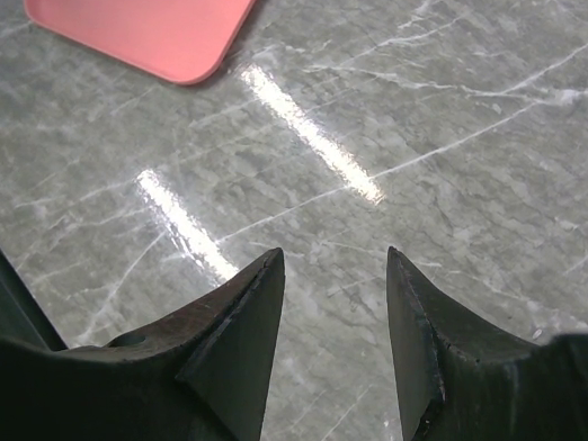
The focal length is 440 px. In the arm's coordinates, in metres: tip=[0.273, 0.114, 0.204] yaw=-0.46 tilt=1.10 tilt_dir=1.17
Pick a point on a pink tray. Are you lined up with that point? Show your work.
Pink tray: at (163, 5)
Spot straight below the gripper: (376, 286)
Offset right in the image ~ -0.194 m
Offset up in the image ~ 0.259 m
Image right, in the arm's axes = (cos(yaw), sin(yaw)) = (cos(-0.46), sin(-0.46)) = (0.896, -0.444)
Image up, in the arm's axes = (-sin(yaw), cos(yaw)) = (0.444, 0.896)
Move = offset right * image right + offset up * image up = -0.194 * (0.896, -0.444) + 0.259 * (0.444, 0.896) = (-0.059, 0.318) m
New position = tip + move = (0.273, 0.114) + (-0.059, 0.318) = (0.214, 0.432) m
Length of the move = sqrt((-0.059)**2 + 0.318**2) = 0.323 m
Lined up (within 0.02 m)? 0.323 >= 0.02, so no
